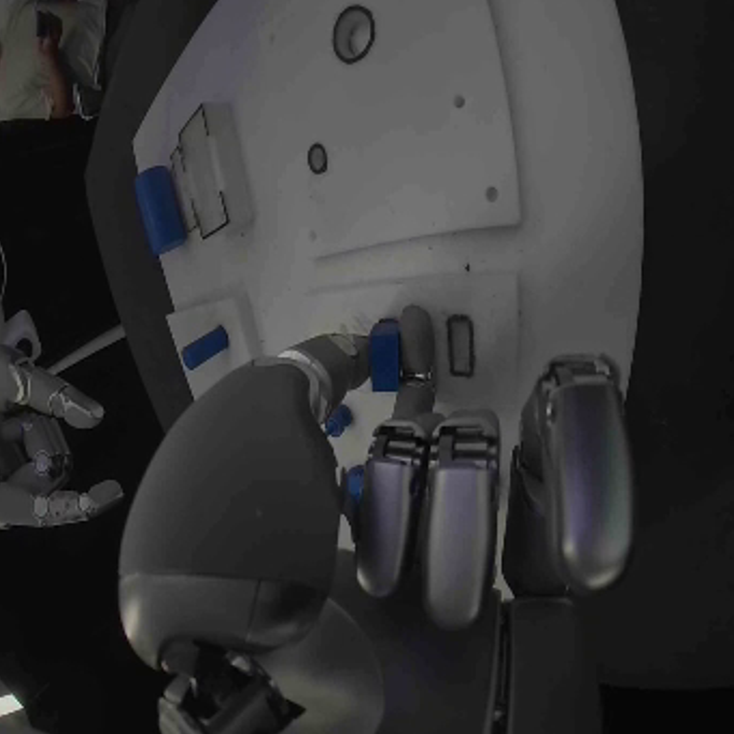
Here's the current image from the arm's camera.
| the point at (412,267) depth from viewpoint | 137 mm. |
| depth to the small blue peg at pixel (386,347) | 127 mm. |
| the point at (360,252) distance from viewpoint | 148 mm. |
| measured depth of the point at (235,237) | 192 mm. |
